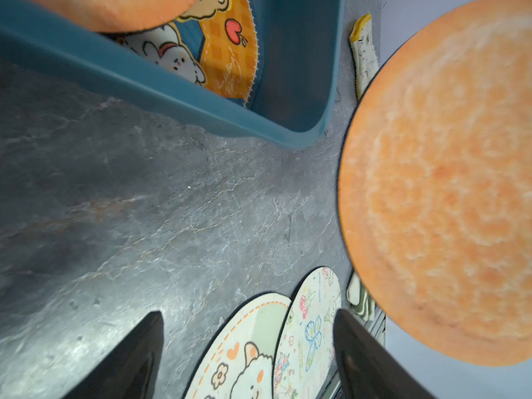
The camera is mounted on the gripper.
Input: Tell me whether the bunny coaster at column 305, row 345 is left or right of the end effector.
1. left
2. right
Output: 2. right
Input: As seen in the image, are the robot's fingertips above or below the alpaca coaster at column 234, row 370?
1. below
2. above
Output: 2. above
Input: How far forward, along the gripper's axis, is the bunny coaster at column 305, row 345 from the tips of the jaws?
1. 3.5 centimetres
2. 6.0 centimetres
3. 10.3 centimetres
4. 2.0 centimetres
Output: 3. 10.3 centimetres
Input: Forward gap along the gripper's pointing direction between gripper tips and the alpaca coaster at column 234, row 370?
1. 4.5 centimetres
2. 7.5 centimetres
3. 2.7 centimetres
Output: 1. 4.5 centimetres
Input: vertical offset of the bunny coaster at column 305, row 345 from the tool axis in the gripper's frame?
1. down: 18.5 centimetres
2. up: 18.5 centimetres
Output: 1. down: 18.5 centimetres
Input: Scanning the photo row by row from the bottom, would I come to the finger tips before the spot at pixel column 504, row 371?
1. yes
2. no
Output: 2. no
